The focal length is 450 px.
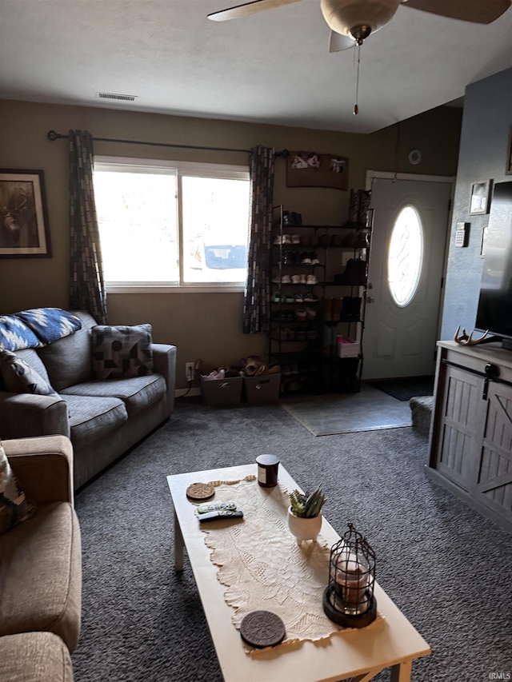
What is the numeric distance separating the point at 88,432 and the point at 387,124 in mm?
3549

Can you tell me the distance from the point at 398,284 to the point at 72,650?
4215 mm

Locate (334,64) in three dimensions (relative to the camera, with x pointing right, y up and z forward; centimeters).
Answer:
(48, 167, 272)

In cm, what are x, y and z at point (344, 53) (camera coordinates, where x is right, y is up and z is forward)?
(50, 164, 256)

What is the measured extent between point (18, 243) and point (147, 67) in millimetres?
1704

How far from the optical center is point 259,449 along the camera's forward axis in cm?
308

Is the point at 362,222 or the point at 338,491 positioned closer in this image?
the point at 338,491

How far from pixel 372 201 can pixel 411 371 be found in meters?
1.85

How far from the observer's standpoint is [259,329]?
13.8ft

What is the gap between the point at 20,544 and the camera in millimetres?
1423

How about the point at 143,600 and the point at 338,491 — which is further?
the point at 338,491

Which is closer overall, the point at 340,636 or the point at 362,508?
the point at 340,636

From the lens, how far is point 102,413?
2.61 metres

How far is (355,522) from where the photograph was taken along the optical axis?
2.27m

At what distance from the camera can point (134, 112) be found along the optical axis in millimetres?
3689

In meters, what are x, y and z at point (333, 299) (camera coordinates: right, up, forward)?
(0.72, 0.39, 4.17)

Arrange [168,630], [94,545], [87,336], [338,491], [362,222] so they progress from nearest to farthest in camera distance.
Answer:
[168,630], [94,545], [338,491], [87,336], [362,222]

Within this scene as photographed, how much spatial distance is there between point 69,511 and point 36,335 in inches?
65.9

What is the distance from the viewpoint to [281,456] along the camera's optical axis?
2.99 metres

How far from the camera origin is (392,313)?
468 cm

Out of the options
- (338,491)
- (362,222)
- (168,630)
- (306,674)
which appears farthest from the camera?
(362,222)

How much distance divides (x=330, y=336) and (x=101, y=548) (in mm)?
2750

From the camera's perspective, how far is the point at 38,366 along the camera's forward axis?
2.85 m
